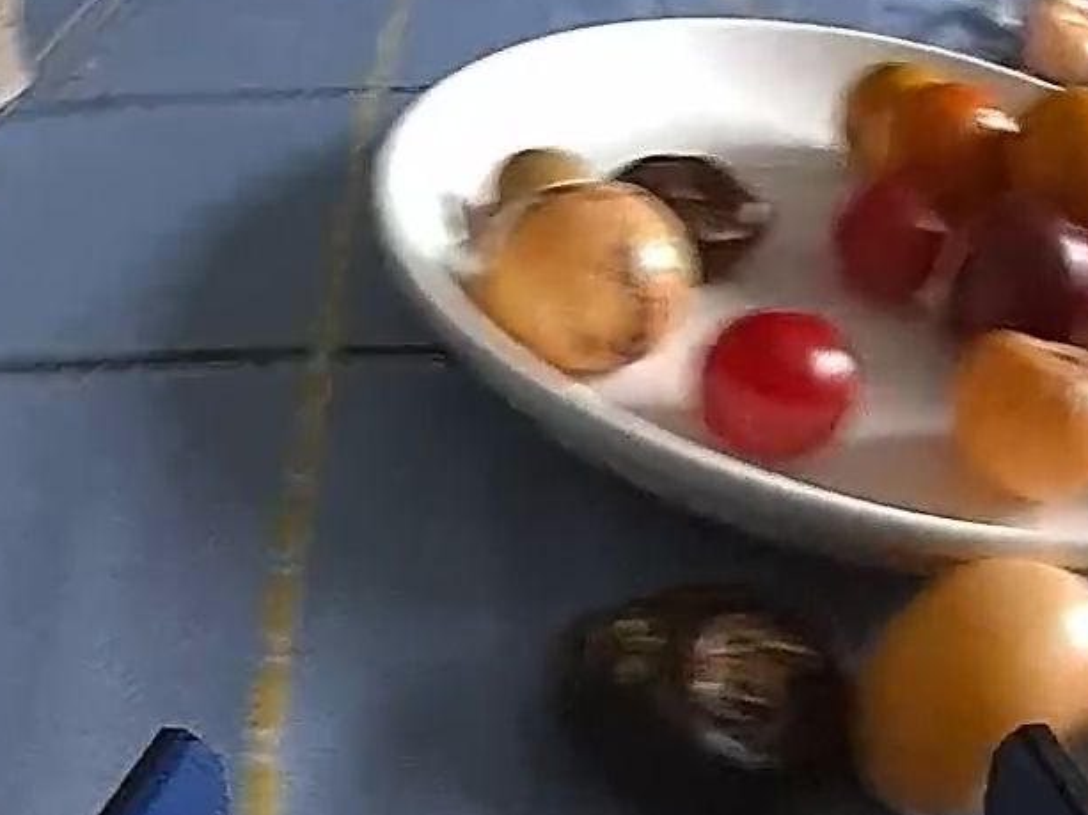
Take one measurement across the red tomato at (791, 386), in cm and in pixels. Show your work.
Physical size ≈ 3.2 cm
Endpoints: (701, 386), (858, 386)
Size in pixels = 858 - 701 = 157 px
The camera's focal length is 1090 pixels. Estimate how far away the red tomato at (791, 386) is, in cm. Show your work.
Depth = focal length × physical size / size in pixels = 1090 × 3.2 / 157 = 22.2 cm
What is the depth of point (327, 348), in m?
0.257
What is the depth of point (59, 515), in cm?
20.9
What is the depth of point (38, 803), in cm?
15.9
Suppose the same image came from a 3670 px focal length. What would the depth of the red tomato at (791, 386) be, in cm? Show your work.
Depth = focal length × physical size / size in pixels = 3670 × 3.2 / 157 = 74.8 cm
